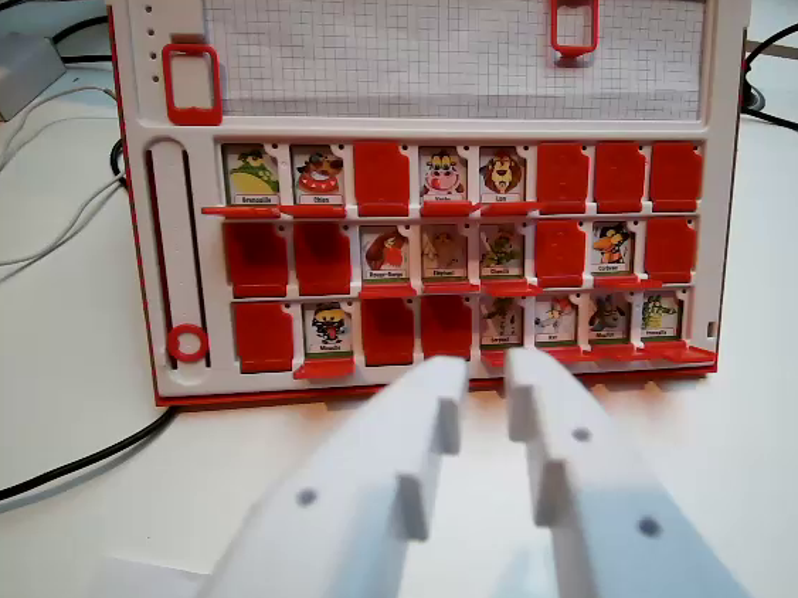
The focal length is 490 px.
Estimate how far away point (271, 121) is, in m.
0.23
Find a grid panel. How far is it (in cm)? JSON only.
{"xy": [447, 57], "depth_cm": 24.0}
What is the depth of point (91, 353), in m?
0.27
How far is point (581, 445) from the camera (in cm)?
7.8
